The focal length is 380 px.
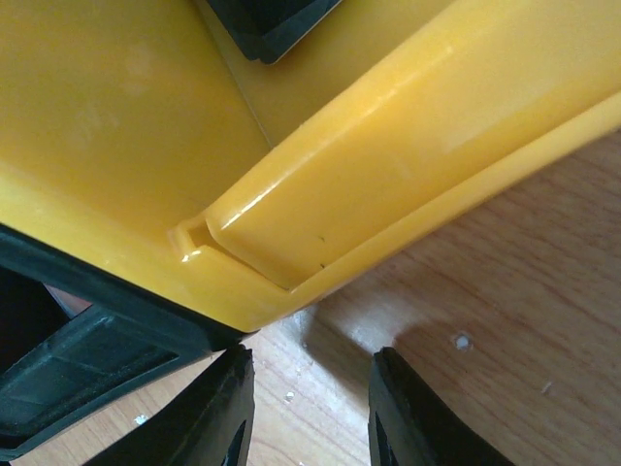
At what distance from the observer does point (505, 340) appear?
0.08 metres

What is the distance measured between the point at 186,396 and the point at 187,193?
1.36 inches

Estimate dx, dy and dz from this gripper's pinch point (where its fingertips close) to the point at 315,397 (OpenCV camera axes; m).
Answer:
(0.000, 0.015, 0.012)

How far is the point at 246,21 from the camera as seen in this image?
3.44 inches

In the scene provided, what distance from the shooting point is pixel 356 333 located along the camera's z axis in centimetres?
10.0

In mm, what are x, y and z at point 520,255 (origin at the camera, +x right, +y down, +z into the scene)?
(45, 5, 81)

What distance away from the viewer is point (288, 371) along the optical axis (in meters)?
0.11

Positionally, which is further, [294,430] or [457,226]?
[294,430]

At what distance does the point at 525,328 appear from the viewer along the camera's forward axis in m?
0.08

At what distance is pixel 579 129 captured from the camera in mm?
46

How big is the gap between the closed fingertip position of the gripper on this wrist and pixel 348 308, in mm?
16

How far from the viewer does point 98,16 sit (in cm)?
6.6

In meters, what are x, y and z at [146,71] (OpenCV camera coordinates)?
(-0.031, -0.030, 0.070)

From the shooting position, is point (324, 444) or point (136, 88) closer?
point (136, 88)

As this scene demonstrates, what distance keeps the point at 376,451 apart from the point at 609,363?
52mm

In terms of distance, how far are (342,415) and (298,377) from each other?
1.6 centimetres

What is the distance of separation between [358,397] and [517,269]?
5.2 centimetres

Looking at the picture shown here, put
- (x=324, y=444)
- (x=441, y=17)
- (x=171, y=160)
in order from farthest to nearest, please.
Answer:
(x=324, y=444)
(x=171, y=160)
(x=441, y=17)

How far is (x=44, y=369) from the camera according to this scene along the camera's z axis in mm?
83

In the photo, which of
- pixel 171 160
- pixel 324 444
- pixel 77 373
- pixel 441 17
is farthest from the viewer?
pixel 324 444

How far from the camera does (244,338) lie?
7.4cm

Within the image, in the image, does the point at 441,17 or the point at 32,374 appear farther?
the point at 32,374

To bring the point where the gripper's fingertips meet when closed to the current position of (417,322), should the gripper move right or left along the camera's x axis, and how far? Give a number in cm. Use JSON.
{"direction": "right", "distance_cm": 2.5}

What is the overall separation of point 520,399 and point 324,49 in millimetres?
92

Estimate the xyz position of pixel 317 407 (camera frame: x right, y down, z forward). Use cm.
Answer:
(0.2, 5.0, 10.8)

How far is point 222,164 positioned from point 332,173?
3.3 centimetres

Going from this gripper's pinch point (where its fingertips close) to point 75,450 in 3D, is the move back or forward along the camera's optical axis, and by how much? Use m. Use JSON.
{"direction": "forward", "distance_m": 0.074}
